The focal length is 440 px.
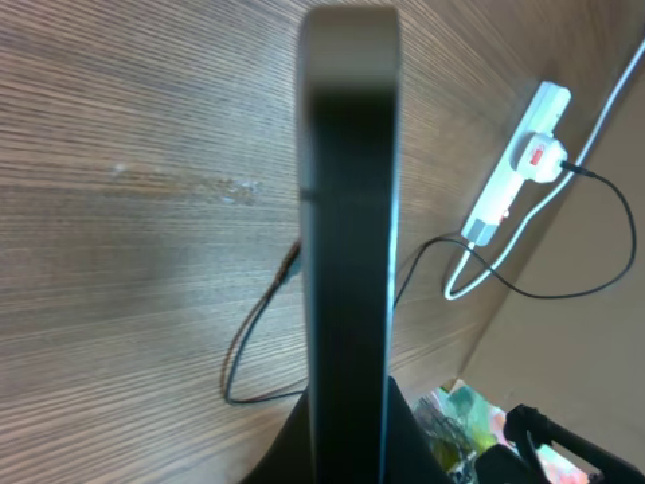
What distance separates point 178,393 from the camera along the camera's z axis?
0.326 metres

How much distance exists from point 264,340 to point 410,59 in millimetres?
247

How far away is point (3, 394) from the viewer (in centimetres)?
23.1

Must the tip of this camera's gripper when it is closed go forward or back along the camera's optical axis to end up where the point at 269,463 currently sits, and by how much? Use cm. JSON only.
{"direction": "back", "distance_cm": 3.5}

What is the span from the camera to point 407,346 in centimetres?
62.2

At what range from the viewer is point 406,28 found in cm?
28.9

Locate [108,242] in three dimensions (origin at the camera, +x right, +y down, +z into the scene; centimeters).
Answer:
(-10.7, 0.0, 22.6)

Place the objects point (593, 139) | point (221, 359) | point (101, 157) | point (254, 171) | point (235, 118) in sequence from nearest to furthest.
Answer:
point (101, 157), point (235, 118), point (254, 171), point (221, 359), point (593, 139)

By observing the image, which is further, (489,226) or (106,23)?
(489,226)

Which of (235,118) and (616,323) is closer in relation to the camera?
(235,118)

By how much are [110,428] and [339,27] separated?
325 mm

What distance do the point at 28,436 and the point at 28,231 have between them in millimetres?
133

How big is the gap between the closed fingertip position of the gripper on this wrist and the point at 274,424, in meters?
0.401

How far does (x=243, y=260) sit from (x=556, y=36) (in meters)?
0.410

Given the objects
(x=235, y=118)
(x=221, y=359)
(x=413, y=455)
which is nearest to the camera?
(x=413, y=455)

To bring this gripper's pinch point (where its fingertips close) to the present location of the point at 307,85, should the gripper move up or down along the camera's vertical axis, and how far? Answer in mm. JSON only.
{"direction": "up", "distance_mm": 49}

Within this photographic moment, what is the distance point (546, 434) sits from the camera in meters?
0.269

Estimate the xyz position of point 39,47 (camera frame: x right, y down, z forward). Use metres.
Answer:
(-0.104, -0.072, 0.168)

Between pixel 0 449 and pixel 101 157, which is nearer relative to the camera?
pixel 101 157

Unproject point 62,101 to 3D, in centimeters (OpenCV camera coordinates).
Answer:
(-10.4, -5.6, 18.1)

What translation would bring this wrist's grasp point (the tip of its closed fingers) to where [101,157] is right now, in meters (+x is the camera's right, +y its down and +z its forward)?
(-0.105, -0.072, 0.108)

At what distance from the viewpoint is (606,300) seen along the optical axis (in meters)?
0.774

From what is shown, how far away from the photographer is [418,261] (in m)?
0.496

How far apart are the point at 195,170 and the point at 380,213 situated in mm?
208

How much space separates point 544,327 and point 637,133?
1.316 feet

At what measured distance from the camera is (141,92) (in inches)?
7.85

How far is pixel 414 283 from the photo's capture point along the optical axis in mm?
519
